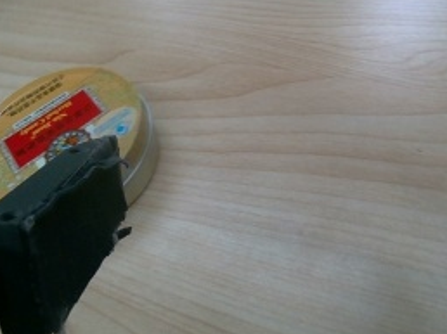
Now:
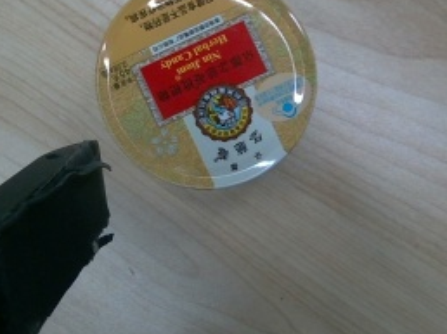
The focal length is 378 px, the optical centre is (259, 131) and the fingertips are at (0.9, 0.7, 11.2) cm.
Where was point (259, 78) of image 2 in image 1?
[96, 118]
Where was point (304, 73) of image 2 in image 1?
[131, 105]
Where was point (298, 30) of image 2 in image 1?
[125, 81]
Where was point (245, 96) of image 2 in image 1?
[85, 132]
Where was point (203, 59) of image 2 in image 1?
[53, 120]
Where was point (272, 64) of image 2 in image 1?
[106, 107]
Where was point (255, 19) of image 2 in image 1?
[92, 86]
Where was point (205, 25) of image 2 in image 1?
[55, 100]
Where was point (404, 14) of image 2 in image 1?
[229, 72]
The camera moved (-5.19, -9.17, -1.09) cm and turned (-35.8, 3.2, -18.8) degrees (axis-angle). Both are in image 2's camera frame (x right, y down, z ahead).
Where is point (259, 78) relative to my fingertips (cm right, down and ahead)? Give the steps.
Match in image 1: (96, 118)
Lens distortion: small
Corrected for the turn = (96, 118) rotated by (35.8, -3.2, 18.8) degrees = (77, -249)
Shift in y = -249 - 78 = -327 px
Pixels from centre = -249 - 131 = -380 px
Depth = (focal length × move down - pixels from centre × move ahead) / shift = (378 × (-9.17) - (-380) × (-1.09)) / (-327) = (-3466.26 - 414.2) / (-327) = -3880.46 / (-327) = 11.9 cm
Right of the camera = (x - centre x) × depth / focal length = (259 - 259) × 11.9 / 378 = 0.0 cm
Down from the camera = (y - centre y) × depth / focal length = (78 - 131) × 11.9 / 378 = -1.7 cm
Offset = (right, down, depth) - fingertips = (0.0, -1.7, 11.9) - (0.9, 0.7, 11.2) = (-0.9, -2.4, 0.7) cm
Between the fingers? no
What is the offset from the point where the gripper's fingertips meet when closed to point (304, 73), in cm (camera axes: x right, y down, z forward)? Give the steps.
Match in image 1: (131, 105)
Lens distortion: small
Corrected for the turn = (131, 105) rotated by (35.8, -3.2, 18.8) degrees = (127, -252)
Shift in y = -252 - 73 = -325 px
Pixels from centre = -252 - 131 = -383 px
Depth = (focal length × move down - pixels from centre × move ahead) / shift = (378 × (-9.17) - (-383) × (-1.09)) / (-325) = (-3466.26 - 417.47) / (-325) = -3883.73 / (-325) = 11.9 cm
Right of the camera = (x - centre x) × depth / focal length = (304 - 259) × 11.9 / 378 = 1.4 cm
Down from the camera = (y - centre y) × depth / focal length = (73 - 131) × 11.9 / 378 = -1.8 cm
Offset = (right, down, depth) - fingertips = (1.4, -1.8, 11.9) - (0.9, 0.7, 11.2) = (0.5, -2.5, 0.7) cm
Between the fingers? no
